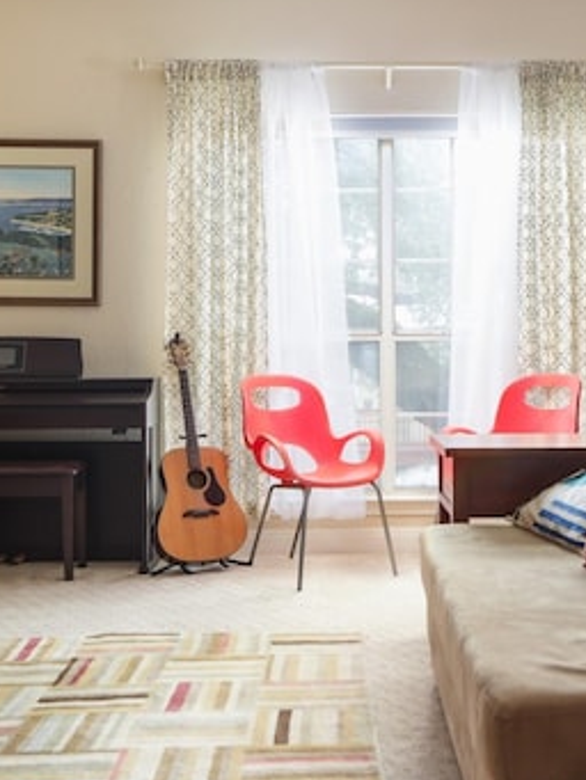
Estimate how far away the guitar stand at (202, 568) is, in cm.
441.0
